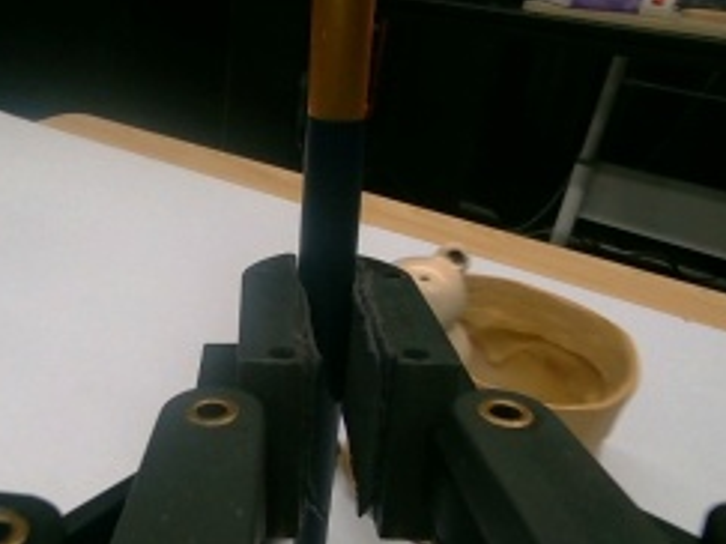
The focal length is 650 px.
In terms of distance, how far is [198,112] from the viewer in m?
1.525

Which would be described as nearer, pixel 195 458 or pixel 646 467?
pixel 195 458

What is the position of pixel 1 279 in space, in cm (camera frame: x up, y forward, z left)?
(-0.4, 34.1, 20.4)

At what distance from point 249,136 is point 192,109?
156 millimetres

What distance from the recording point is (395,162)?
6.545ft

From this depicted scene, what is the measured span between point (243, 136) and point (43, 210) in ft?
3.959

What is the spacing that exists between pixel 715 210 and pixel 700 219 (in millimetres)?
34

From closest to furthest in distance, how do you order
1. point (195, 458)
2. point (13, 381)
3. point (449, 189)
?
1. point (195, 458)
2. point (13, 381)
3. point (449, 189)

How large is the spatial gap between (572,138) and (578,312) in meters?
1.525

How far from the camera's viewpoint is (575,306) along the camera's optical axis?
23.6cm

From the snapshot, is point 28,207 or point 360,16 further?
point 28,207

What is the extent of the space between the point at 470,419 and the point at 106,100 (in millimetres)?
1606

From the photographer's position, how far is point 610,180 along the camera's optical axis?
5.380 ft

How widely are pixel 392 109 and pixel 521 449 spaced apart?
197.3cm

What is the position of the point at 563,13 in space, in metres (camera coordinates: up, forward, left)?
(0.409, 1.093, -0.310)

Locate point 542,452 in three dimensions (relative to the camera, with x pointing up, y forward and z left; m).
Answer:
(-0.018, 0.067, -0.017)

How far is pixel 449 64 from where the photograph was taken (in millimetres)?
1738

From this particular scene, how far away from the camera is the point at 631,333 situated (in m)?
0.376

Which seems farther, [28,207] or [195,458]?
[28,207]

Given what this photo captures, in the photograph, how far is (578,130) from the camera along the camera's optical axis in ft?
5.389

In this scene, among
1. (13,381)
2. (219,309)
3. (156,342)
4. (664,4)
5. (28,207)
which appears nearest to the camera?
(13,381)

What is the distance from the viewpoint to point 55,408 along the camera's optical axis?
26.2 centimetres

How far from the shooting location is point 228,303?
0.351 metres
